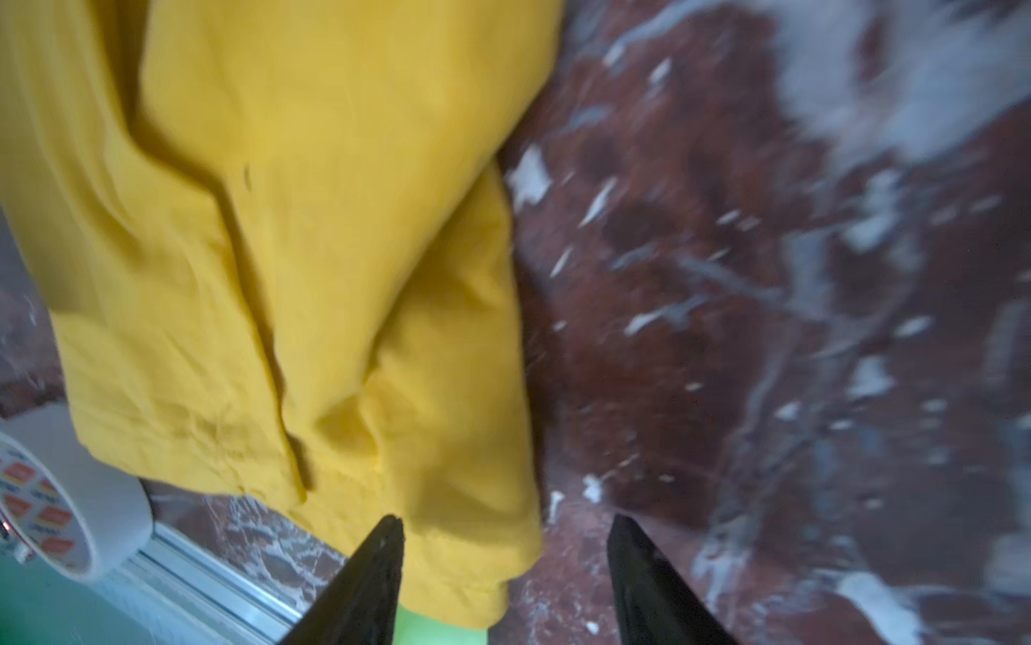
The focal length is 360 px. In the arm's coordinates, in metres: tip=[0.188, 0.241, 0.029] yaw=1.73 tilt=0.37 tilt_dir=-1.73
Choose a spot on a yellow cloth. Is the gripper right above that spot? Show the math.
Yellow cloth: pixel (252, 193)
Going straight down, the gripper lands at: (502, 522)
Gap right in the picture ≈ -0.071 m
Gap up in the picture ≈ 0.077 m
Picture right, in the arm's axes = (cos(yaw), sin(yaw)) = (cos(1.73), sin(1.73)) = (-0.159, 0.987)
Picture up, in the arm's axes = (-sin(yaw), cos(yaw)) = (-0.987, -0.159)
Move = gap right × picture right + gap up × picture up = -0.071 × (-0.159, 0.987) + 0.077 × (-0.987, -0.159) = (-0.065, -0.082) m
New position = tip + move = (0.188, 0.241) + (-0.065, -0.082) = (0.123, 0.159) m
Length of the move = √((-0.065)² + (-0.082)²) = 0.105 m
Lined up (within 0.02 m)? 0.105 ≥ 0.02, so no
